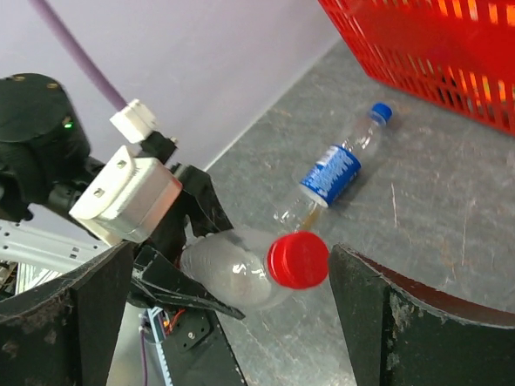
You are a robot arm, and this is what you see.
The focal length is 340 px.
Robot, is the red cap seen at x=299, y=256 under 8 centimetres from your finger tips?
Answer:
Yes.
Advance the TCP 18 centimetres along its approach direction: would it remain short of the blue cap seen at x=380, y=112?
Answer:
Yes.
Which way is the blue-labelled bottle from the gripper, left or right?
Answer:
right
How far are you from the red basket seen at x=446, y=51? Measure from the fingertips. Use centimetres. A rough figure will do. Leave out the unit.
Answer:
37
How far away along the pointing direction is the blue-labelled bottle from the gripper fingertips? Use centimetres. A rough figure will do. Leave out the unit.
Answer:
27
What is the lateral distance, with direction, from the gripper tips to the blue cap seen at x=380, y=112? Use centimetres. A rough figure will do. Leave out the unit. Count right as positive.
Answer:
22
